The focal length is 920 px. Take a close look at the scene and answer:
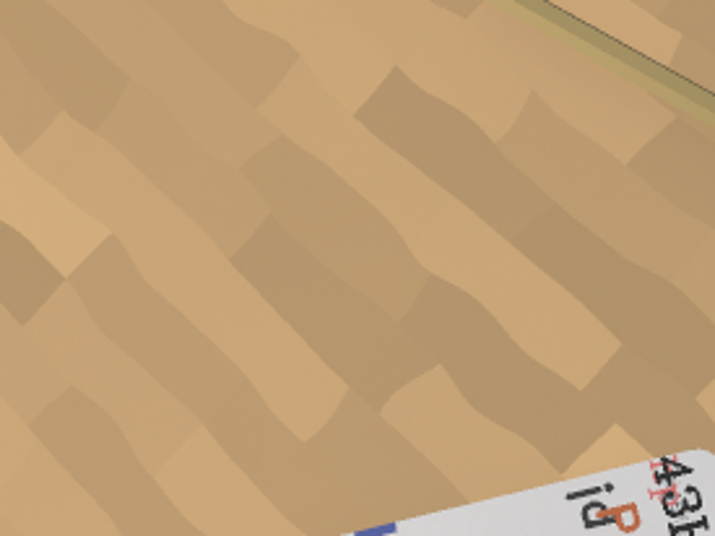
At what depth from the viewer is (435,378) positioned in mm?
116

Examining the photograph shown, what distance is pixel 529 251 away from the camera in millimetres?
117

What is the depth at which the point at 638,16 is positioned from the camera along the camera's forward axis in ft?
0.396

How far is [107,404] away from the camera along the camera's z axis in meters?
0.127

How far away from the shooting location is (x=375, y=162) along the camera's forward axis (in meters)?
0.126
